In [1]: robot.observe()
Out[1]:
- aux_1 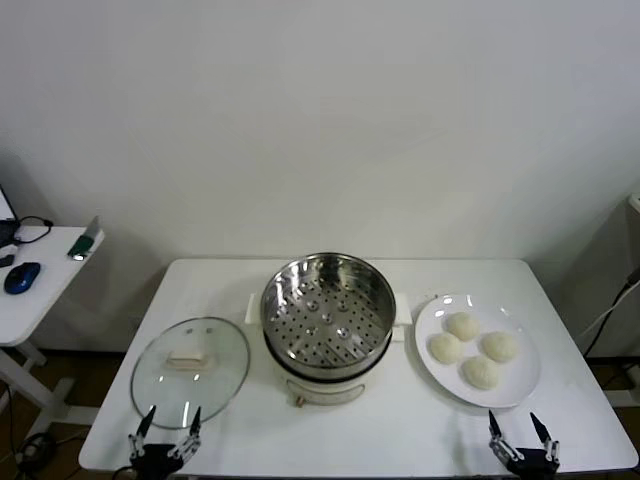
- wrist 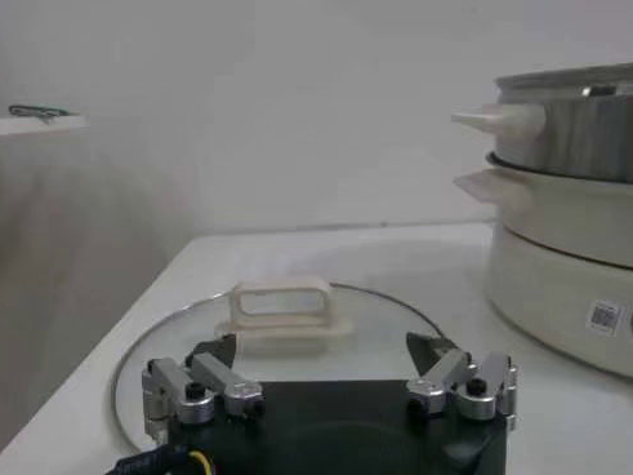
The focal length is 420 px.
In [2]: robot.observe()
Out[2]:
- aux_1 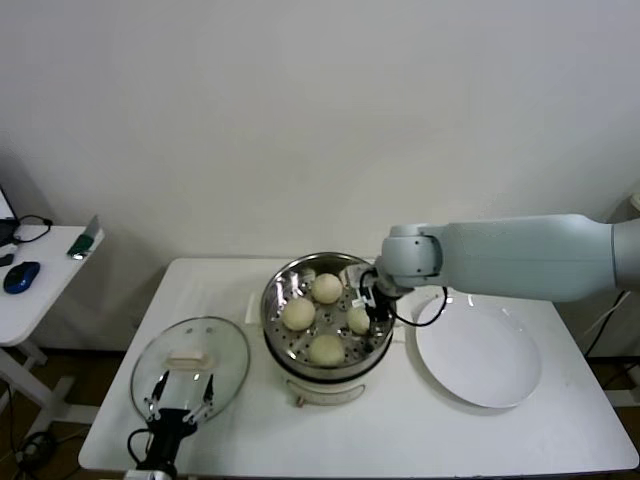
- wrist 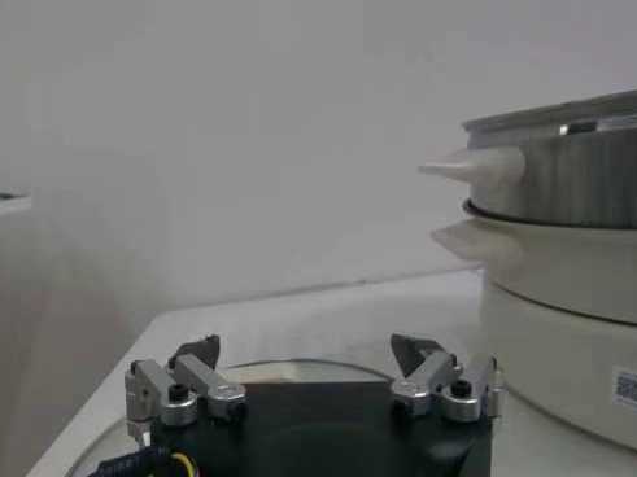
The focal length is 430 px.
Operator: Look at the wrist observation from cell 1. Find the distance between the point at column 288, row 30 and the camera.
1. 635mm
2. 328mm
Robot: 1. 635mm
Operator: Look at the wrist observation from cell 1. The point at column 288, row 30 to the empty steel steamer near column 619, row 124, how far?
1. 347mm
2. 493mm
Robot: 2. 493mm
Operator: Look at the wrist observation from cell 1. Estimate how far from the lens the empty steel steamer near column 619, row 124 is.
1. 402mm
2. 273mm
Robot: 2. 273mm
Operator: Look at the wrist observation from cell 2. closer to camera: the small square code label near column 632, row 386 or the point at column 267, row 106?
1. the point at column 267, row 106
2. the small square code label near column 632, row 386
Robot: 2. the small square code label near column 632, row 386
